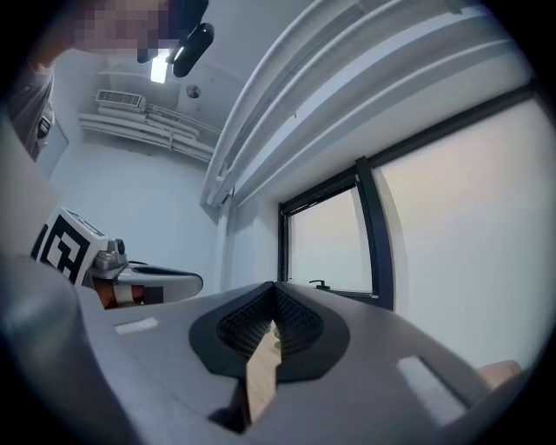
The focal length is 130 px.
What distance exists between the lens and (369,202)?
0.672 m

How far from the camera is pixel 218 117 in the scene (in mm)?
1732

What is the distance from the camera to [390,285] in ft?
1.622

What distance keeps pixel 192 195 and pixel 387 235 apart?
2.377 meters

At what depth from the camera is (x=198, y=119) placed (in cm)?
170.1

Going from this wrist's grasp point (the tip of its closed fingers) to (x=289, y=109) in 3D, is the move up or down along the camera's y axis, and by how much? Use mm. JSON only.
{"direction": "up", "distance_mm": 708}

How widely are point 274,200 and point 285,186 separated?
0.295 m

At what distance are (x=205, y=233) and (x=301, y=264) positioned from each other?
1.518m

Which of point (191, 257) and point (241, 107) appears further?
point (191, 257)

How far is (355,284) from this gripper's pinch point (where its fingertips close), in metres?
0.860

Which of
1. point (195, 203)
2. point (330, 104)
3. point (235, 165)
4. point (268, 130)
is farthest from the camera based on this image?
point (195, 203)

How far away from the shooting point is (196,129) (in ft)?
5.372

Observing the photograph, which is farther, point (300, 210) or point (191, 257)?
point (191, 257)

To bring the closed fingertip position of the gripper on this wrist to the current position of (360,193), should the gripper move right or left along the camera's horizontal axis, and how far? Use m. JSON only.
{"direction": "right", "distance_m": 0.531}

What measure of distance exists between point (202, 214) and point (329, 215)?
1.836 metres

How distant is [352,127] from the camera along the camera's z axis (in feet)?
1.850

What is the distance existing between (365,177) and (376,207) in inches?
8.23

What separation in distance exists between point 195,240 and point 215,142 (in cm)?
178.5

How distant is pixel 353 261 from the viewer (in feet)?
2.520

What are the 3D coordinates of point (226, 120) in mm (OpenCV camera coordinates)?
(-864, -1666, 1785)

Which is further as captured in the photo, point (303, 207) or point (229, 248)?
point (229, 248)

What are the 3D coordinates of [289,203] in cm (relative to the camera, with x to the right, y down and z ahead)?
(11.7, -17.5, 134.2)

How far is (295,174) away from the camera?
3.143 feet

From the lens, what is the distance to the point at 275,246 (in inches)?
50.86

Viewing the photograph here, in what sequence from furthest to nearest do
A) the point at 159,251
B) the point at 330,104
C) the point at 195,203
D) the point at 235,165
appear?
1. the point at 195,203
2. the point at 159,251
3. the point at 235,165
4. the point at 330,104

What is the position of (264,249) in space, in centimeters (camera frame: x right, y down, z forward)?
(-12.9, 27.2, 120.0)

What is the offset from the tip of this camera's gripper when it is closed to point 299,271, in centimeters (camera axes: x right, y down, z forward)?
(19.3, 40.1, 101.2)
